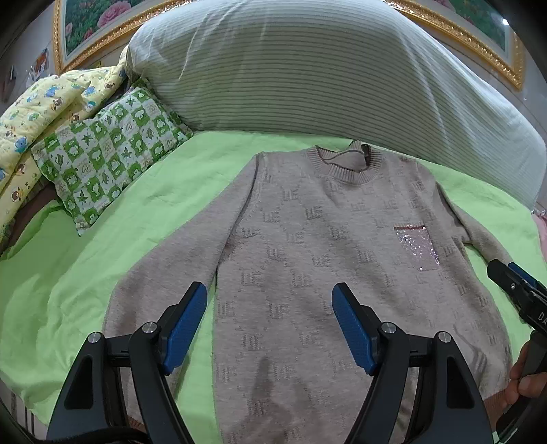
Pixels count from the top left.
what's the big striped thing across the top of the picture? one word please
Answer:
pillow
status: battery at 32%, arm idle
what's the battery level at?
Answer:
the battery is at 32%.
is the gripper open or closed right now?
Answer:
it's open
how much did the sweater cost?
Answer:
can't tell from the photo
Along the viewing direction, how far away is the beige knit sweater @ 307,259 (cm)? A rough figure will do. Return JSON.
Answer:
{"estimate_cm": 26}
